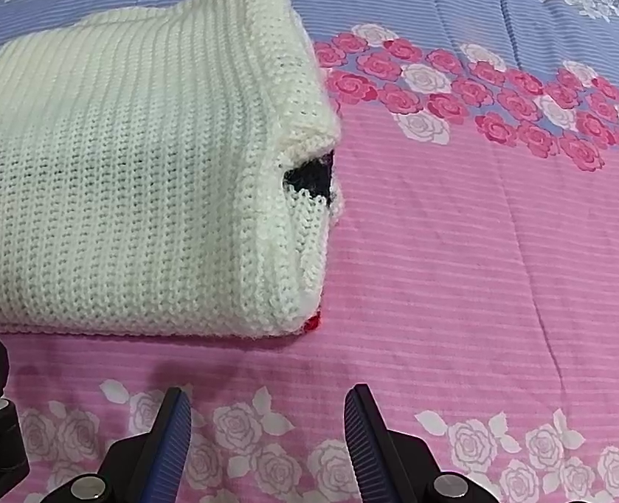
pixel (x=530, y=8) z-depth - 368 mm
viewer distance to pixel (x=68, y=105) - 197 mm
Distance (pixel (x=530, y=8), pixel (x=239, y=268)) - 405 mm
